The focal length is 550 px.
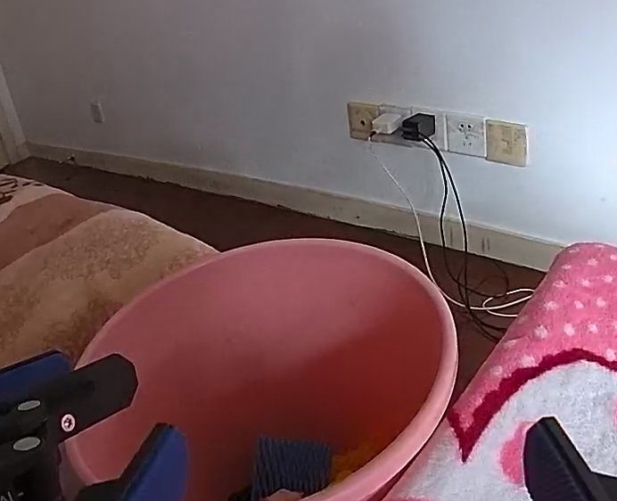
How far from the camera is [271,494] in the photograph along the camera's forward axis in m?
0.378

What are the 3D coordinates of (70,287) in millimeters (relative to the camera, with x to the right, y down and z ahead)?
(-188, 27, 406)

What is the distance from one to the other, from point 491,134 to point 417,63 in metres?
0.208

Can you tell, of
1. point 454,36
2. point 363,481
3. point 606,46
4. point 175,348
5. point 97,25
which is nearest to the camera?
point 363,481

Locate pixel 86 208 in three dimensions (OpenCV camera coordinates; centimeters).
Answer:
(-22.6, -4.5, 52.6)

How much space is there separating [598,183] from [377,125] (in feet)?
1.565

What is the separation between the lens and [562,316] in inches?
10.90

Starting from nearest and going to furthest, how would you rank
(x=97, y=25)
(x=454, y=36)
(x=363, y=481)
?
1. (x=363, y=481)
2. (x=454, y=36)
3. (x=97, y=25)

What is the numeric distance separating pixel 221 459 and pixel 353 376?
0.128 m

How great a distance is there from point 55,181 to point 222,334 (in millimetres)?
2291

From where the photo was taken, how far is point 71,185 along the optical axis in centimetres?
225.7

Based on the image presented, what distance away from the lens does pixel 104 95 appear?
6.538 ft

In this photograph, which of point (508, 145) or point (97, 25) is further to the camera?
point (97, 25)

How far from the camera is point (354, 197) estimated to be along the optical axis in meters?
1.396

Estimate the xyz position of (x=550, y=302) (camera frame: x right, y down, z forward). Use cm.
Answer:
(13.5, 2.8, 28.6)

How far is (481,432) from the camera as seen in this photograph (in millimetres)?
231

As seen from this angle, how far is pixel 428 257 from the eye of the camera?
1.244 metres

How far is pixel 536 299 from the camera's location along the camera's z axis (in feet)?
0.970

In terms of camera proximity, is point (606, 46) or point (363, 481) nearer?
point (363, 481)

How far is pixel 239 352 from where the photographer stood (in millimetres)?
402

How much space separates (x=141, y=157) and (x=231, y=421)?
1.801 m

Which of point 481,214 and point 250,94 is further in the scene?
point 250,94

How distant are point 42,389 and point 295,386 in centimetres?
28.3
